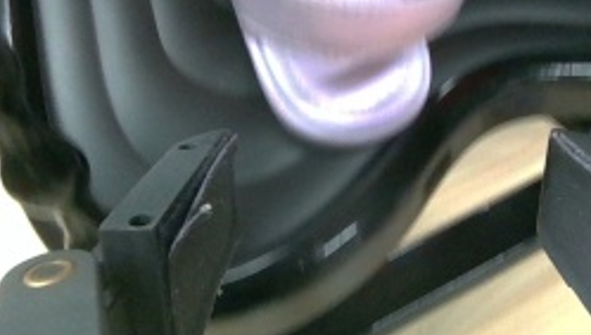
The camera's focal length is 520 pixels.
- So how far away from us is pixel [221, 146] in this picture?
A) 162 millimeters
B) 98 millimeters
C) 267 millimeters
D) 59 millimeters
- B
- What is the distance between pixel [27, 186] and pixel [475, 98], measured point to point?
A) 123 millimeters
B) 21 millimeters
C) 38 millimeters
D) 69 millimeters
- A
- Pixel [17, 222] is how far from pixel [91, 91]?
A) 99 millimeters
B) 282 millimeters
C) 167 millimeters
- C
